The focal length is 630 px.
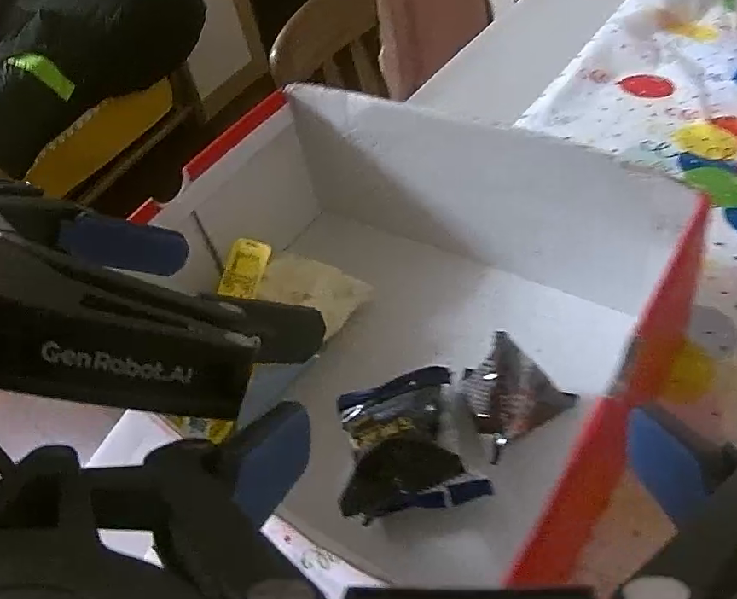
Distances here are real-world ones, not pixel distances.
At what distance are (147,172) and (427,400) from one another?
1870 millimetres

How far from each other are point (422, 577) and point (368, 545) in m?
0.03

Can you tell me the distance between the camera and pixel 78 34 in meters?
1.47

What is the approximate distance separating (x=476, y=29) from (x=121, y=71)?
119.8cm

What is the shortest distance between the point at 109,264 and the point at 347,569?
17.9cm

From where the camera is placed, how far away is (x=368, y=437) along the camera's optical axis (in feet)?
0.92

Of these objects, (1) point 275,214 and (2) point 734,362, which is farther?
(1) point 275,214

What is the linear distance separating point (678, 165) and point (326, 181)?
0.26 meters

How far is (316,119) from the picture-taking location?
406mm

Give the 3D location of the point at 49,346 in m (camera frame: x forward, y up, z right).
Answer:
(0.106, -0.009, -0.059)

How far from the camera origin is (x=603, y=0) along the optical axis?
0.62 meters

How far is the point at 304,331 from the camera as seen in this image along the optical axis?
187 mm

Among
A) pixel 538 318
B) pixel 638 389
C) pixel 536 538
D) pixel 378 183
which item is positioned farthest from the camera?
pixel 378 183

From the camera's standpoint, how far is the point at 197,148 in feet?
6.67

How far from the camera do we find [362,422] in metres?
0.29

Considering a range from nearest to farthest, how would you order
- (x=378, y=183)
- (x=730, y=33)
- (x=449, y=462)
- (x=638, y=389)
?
(x=638, y=389) < (x=449, y=462) < (x=378, y=183) < (x=730, y=33)

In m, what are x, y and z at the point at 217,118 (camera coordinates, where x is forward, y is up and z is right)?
(2.123, 0.620, -0.540)

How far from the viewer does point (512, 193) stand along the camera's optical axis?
34.4 cm

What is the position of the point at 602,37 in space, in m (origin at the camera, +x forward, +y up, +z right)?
(0.533, 0.247, 0.215)

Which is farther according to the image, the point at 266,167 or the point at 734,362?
the point at 266,167

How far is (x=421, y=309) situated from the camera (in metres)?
0.39

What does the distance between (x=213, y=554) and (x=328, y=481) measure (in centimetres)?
26.8
